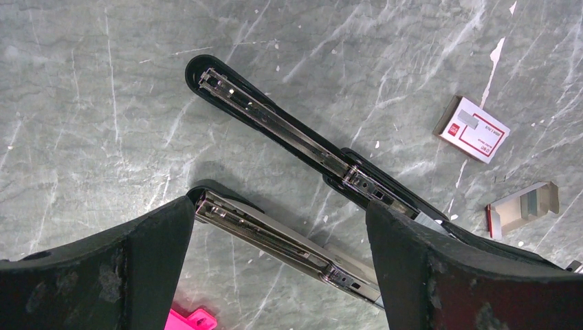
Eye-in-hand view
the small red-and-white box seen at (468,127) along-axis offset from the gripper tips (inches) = 4.7
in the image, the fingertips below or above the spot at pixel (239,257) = above
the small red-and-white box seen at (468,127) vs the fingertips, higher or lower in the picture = higher
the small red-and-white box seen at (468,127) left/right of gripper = right
